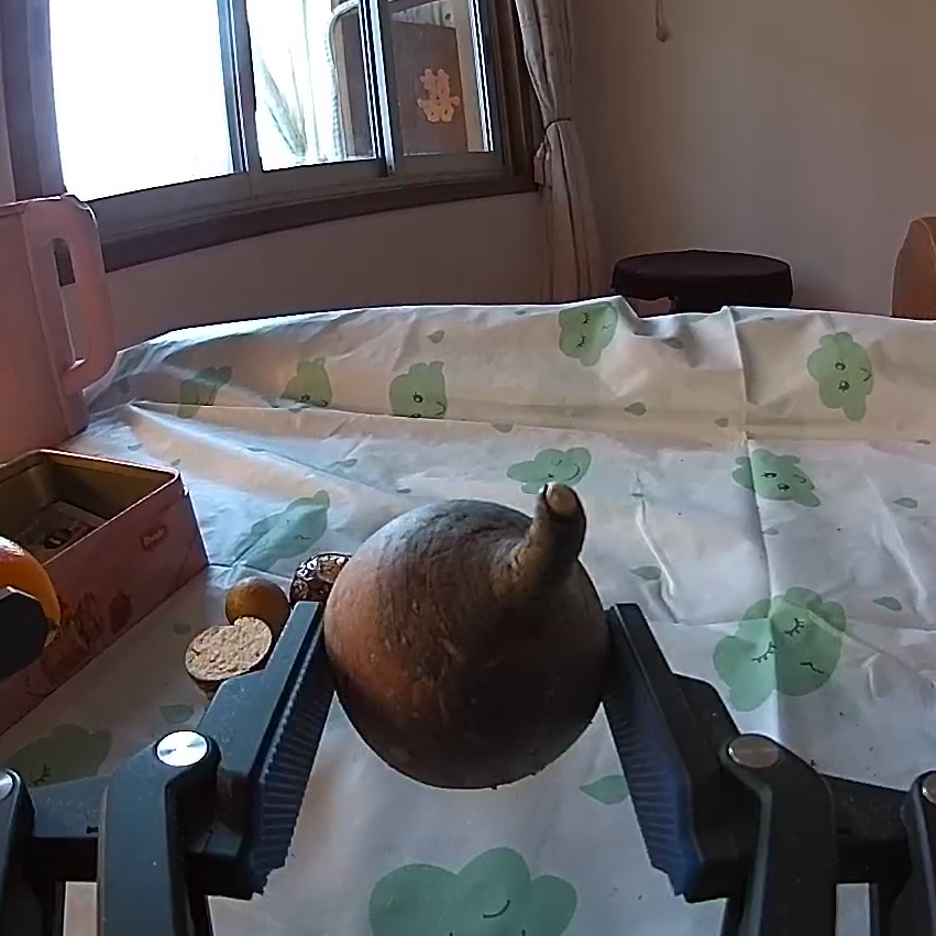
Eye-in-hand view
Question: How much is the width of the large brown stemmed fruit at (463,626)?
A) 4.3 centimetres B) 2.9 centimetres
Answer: A) 4.3 centimetres

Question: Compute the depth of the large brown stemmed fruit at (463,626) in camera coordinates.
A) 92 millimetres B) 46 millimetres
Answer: A) 92 millimetres

